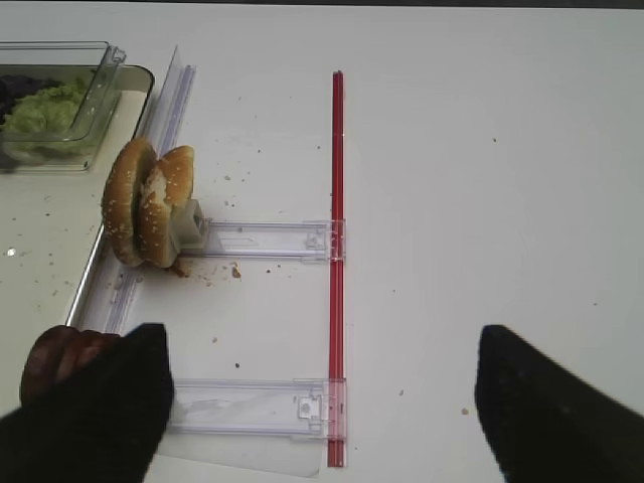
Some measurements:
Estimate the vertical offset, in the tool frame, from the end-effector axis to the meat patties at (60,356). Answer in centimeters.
9.4 down
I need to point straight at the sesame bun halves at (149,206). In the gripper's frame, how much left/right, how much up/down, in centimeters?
11.6 left, 3.5 down
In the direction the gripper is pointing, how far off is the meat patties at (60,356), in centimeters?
13.1
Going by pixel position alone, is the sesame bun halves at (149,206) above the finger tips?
yes
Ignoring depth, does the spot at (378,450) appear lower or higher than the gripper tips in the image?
lower
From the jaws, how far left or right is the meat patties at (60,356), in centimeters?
14.6 left
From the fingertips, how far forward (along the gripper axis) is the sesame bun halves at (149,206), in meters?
0.214
